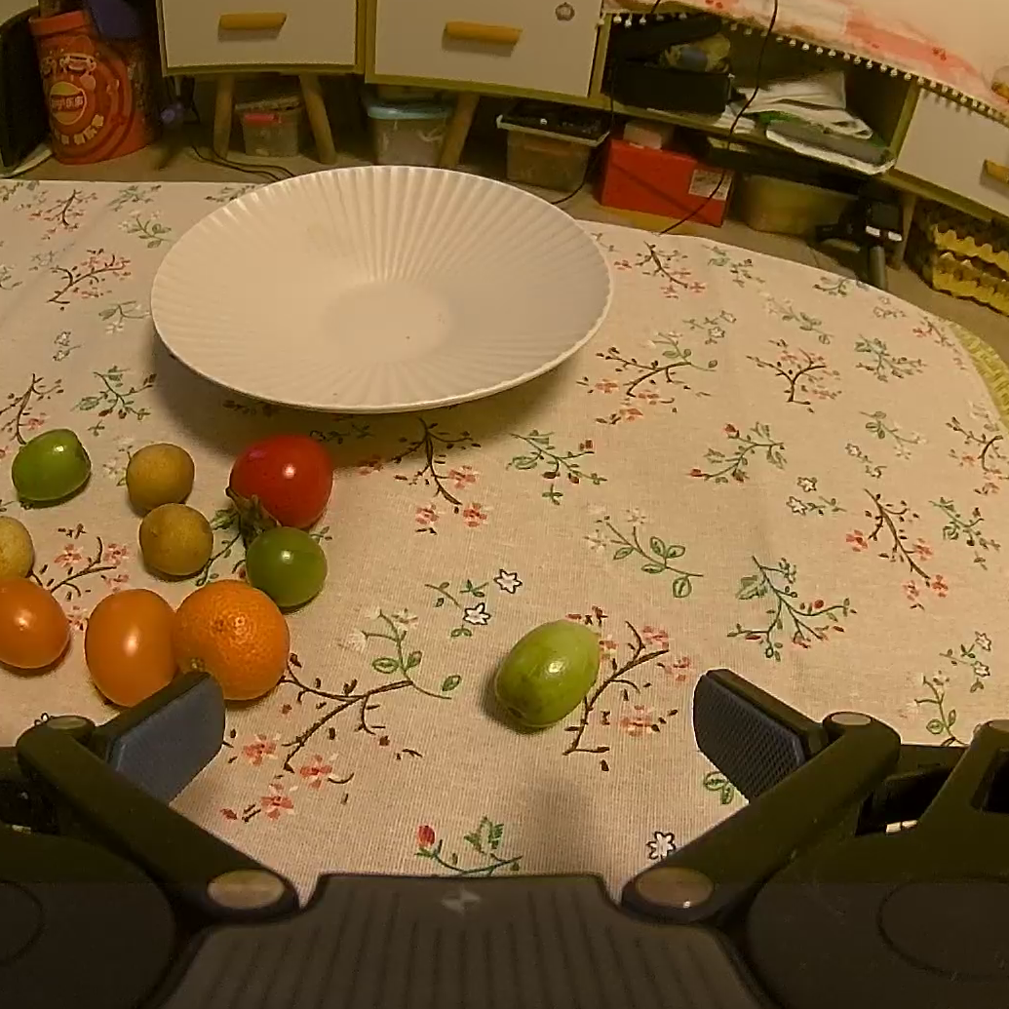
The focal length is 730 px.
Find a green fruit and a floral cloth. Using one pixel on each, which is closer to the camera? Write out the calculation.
Green fruit: pixel (548, 671), depth ≈ 21.1 cm
Floral cloth: pixel (775, 477), depth ≈ 29.3 cm
Compare the depths: 21.1 < 29.3
Answer: green fruit
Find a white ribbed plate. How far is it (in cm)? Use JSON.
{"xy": [353, 288], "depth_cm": 36.4}
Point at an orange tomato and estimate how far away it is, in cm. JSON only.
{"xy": [131, 662], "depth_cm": 20.7}
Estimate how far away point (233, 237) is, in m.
0.35
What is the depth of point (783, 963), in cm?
4.3
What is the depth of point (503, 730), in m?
0.22
